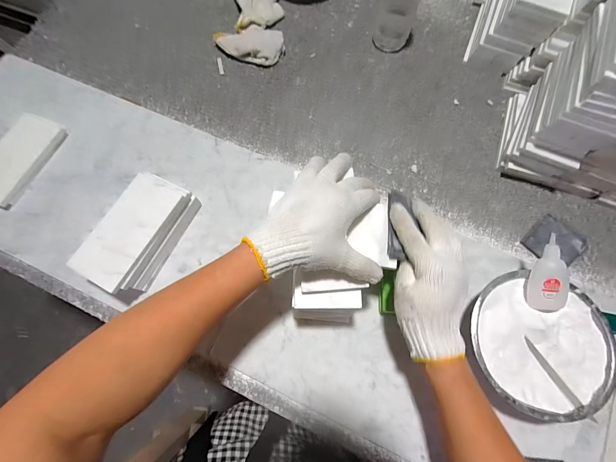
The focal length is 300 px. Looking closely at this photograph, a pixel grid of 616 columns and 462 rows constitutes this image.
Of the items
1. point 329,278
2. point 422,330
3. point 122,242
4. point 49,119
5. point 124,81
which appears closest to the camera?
point 422,330

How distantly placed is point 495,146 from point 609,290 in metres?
0.268

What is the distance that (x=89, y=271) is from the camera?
1.251 ft

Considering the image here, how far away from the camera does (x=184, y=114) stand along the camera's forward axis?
0.542 meters

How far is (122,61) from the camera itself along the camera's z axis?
59.3 centimetres

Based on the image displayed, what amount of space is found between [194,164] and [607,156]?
60.1cm

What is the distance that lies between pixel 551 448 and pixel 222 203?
0.538m

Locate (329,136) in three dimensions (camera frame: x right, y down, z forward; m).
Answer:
(0.037, -0.163, 0.528)

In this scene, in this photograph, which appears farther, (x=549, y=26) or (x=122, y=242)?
(x=549, y=26)

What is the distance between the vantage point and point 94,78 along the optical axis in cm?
57.6

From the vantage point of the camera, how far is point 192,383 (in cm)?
114.4

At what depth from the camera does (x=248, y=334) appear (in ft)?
1.374

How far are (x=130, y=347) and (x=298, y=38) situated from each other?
60.6 cm

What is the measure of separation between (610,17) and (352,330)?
0.498m

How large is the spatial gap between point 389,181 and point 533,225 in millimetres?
228

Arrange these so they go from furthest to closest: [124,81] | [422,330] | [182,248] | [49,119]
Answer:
[124,81] → [49,119] → [182,248] → [422,330]

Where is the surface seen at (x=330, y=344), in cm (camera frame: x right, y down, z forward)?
(3.0, 15.3, 40.9)

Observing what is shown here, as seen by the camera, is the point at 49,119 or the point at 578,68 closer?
the point at 578,68

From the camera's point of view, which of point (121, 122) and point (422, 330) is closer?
point (422, 330)

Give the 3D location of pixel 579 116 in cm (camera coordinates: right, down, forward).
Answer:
(33.3, -14.0, 37.3)

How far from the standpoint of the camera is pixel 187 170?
490 millimetres

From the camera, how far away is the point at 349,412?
384 millimetres

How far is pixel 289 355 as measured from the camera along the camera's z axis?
405 mm
